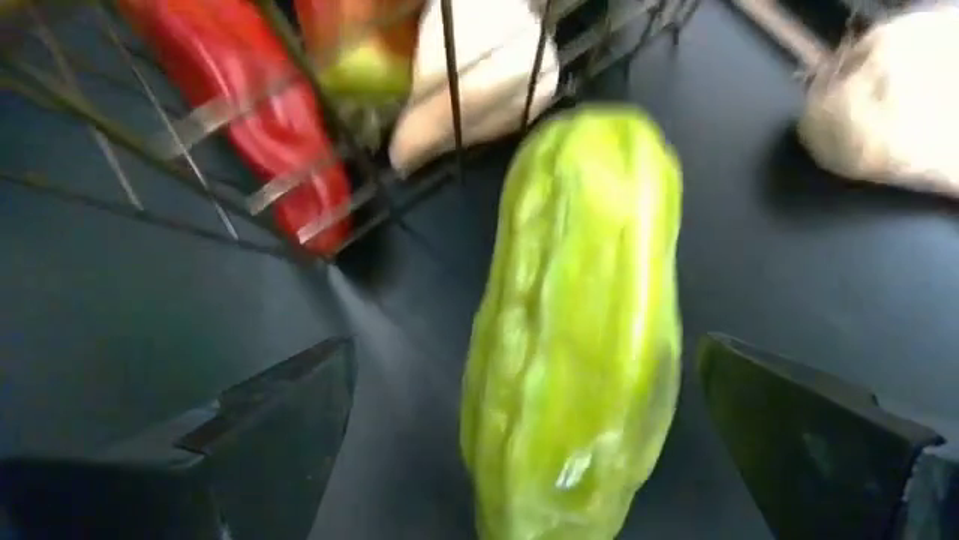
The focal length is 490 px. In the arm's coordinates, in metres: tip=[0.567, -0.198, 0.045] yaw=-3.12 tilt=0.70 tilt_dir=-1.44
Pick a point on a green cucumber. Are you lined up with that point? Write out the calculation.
Green cucumber: at (577, 321)
Where the gripper would land if lowered vertically: (535, 353)
Gap right in the picture ≈ 0.009 m
Gap up in the picture ≈ 0.006 m
Picture right, in the arm's axes = (cos(yaw), sin(yaw)) = (cos(-3.12), sin(-3.12)) = (-1.000, -0.022)
Picture up, in the arm's axes = (-sin(yaw), cos(yaw)) = (0.022, -1.000)
Move = gap right · picture right + gap up · picture up = 0.009 · (-1.000, -0.022) + 0.006 · (0.022, -1.000) = (-0.009, -0.006) m
Target = tip + move = (0.567, -0.198) + (-0.009, -0.006) = (0.558, -0.204) m
Length of the move = √((-0.009)² + (-0.006)²) = 0.011 m
Lined up (within 0.02 m)? 0.011 < 0.02, so yes
